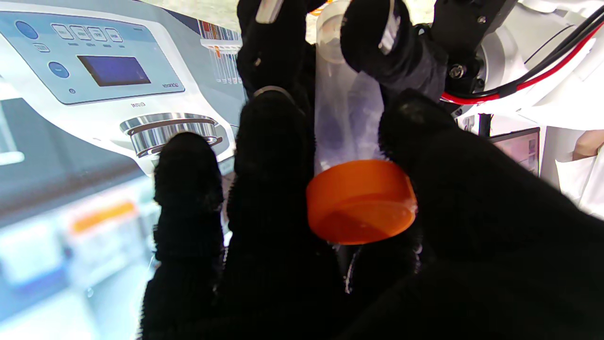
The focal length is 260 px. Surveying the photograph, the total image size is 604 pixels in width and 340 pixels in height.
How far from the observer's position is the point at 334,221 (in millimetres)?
89

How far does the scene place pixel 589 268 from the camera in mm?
46

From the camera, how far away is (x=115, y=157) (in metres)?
0.558

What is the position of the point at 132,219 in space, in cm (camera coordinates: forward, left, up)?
(58.6, 38.3, -11.2)

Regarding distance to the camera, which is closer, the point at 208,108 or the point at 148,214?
the point at 148,214

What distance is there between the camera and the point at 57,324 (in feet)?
1.489

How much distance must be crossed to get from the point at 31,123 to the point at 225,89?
57.6 centimetres

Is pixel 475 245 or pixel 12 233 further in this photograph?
pixel 12 233

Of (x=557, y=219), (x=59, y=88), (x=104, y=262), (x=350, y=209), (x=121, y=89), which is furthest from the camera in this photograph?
(x=121, y=89)

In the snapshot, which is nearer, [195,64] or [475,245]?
[475,245]

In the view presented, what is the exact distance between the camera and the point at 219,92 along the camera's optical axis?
905mm

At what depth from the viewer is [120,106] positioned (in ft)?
1.876

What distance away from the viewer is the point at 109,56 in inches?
21.99

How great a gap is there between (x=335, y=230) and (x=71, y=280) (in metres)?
0.612

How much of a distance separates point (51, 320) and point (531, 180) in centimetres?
68.1

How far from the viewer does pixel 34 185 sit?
1.431ft

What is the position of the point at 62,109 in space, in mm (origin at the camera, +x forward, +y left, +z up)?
(477, 446, 115)

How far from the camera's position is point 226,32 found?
0.960 meters

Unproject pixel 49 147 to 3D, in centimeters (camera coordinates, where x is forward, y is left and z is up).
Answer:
(45.7, 45.1, 4.3)

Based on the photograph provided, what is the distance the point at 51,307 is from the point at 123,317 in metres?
0.140

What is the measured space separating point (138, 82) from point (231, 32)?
510 mm

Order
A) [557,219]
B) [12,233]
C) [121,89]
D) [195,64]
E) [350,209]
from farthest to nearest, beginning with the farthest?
[195,64]
[121,89]
[12,233]
[350,209]
[557,219]

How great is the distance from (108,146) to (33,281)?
270 mm
